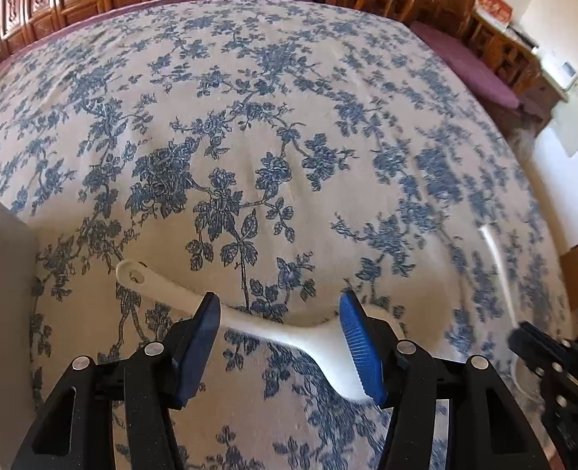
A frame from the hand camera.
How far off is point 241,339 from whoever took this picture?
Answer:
13.3 centimetres
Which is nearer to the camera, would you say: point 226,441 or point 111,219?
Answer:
point 226,441
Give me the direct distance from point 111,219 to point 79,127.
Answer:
12.5 centimetres
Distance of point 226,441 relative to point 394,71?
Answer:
40.9 centimetres
